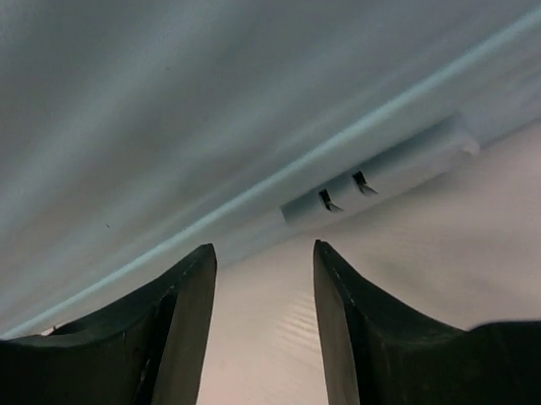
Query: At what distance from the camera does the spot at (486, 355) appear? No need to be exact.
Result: 3 centimeters
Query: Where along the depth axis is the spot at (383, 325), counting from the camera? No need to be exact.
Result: 7 centimeters
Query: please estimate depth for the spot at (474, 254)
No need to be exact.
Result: 21 centimeters
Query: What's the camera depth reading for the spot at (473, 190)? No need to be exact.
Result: 22 centimeters
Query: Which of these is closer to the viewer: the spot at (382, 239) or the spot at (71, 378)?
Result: The spot at (71, 378)
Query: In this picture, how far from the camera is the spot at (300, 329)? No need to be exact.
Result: 28 centimeters
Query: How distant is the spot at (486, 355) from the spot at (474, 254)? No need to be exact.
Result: 20 centimeters
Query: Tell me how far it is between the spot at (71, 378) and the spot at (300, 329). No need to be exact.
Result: 24 centimeters
